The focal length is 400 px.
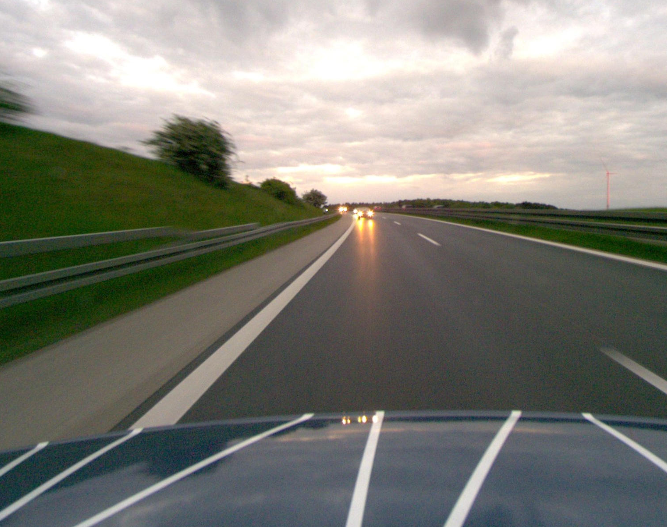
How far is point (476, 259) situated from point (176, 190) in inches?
716

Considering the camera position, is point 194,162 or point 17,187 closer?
point 17,187

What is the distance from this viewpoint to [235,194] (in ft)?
110

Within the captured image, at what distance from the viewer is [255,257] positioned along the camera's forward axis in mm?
13705

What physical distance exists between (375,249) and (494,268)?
6.14 m

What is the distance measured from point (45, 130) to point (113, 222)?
40.2 ft

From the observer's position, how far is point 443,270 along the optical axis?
9803mm

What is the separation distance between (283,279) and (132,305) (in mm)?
3307

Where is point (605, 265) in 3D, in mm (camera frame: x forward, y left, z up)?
(9403, -6785, -71)

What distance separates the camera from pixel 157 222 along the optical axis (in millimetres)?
16718

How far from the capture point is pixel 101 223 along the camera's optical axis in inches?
534

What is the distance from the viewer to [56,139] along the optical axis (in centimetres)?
2095

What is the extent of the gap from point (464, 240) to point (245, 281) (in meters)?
10.4

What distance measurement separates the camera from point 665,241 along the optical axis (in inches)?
357

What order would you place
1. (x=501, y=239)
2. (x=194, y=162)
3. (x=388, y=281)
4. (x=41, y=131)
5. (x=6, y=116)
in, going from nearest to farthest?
(x=388, y=281)
(x=501, y=239)
(x=6, y=116)
(x=41, y=131)
(x=194, y=162)

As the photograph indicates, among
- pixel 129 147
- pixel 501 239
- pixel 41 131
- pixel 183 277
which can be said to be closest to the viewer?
pixel 183 277

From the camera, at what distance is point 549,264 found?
32.3 ft

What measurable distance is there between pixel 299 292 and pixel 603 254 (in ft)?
29.0

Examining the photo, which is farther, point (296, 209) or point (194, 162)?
point (296, 209)

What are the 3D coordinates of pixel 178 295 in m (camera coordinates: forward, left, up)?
(8.31, 2.91, -0.57)

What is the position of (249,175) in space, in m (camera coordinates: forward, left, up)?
(49.28, 9.97, 10.81)

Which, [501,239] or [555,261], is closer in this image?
[555,261]

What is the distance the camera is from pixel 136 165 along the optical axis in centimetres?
2493
